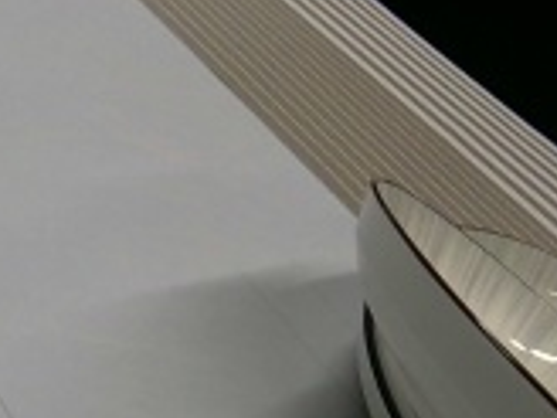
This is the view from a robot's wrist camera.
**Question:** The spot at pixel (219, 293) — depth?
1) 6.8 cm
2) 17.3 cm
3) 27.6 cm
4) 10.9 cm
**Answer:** 3

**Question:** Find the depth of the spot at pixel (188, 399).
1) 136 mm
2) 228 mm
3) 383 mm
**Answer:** 2

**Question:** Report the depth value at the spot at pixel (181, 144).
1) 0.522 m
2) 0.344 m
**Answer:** 2

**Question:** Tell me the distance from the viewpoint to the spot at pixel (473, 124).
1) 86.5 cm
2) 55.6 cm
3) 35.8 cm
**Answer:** 2

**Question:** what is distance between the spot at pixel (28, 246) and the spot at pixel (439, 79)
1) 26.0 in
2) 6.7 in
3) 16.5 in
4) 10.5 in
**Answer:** 3

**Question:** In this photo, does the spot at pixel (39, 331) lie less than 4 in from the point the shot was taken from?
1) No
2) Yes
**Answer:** 1

